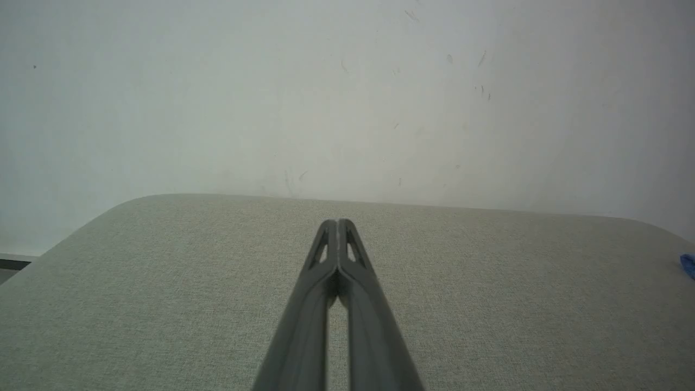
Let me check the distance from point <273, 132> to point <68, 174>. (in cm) 52.9 centimeters
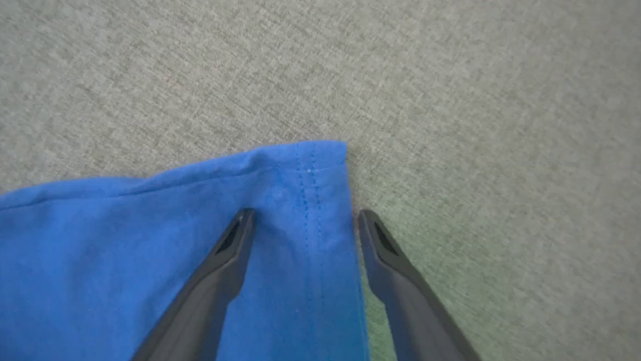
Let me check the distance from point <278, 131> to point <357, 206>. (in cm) 4.1 centimeters
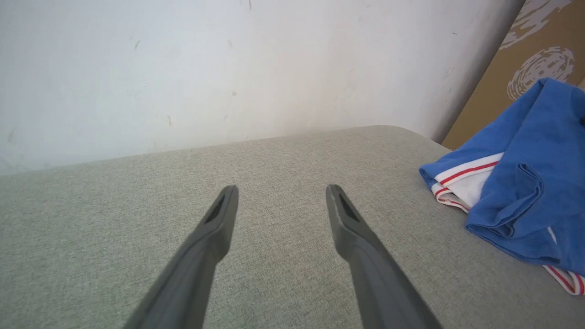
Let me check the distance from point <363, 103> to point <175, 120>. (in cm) 48.9 centimeters
